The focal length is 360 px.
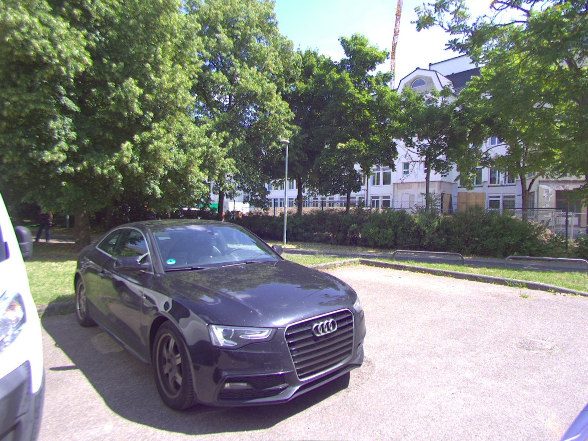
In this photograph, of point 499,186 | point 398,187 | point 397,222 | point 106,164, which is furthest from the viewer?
point 398,187

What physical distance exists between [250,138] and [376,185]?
1510 inches

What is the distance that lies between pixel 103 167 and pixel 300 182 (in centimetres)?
1332

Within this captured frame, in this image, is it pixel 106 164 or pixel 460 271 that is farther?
pixel 106 164

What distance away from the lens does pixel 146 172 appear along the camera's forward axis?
36.6 feet

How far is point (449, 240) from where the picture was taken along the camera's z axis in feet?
47.2

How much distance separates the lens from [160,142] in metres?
10.2

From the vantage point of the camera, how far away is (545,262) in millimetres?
11522

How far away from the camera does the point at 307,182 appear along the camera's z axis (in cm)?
2180

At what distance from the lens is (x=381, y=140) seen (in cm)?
1651

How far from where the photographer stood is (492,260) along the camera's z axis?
38.8 feet

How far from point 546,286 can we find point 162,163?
10191 millimetres

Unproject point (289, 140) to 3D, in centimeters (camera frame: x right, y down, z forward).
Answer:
(-21, -366, 1741)

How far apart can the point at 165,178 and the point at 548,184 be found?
37.5m

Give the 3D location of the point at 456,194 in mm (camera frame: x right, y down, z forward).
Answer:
(21443, -3343, 46981)

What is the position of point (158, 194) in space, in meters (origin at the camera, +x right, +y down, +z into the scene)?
(-4.09, -0.75, 11.32)

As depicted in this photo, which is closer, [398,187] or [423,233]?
[423,233]

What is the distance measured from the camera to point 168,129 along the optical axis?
12145 mm

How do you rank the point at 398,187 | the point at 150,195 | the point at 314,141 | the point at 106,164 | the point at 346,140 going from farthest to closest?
the point at 398,187 > the point at 314,141 > the point at 346,140 > the point at 150,195 > the point at 106,164

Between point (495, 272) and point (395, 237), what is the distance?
7197 mm

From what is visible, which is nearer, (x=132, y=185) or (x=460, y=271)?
(x=460, y=271)

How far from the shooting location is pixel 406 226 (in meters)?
15.2

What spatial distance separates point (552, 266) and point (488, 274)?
3.97m
